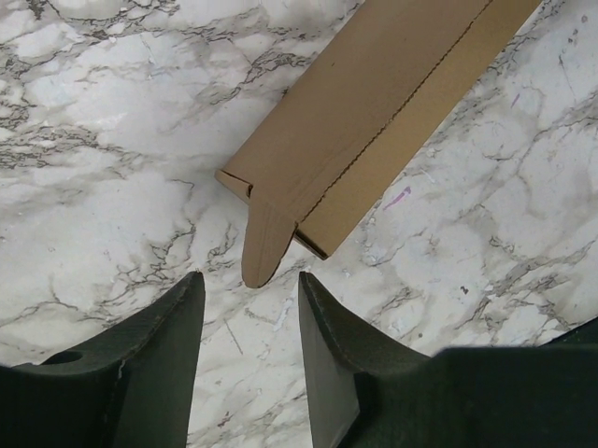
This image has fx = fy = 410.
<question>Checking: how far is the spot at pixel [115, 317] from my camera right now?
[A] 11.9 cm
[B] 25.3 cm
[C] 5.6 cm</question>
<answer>B</answer>
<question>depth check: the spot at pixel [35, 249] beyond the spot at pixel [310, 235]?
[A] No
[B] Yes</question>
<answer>B</answer>
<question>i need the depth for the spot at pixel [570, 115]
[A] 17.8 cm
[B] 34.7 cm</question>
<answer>B</answer>
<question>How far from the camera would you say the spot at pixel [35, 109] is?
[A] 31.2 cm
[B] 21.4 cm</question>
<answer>B</answer>
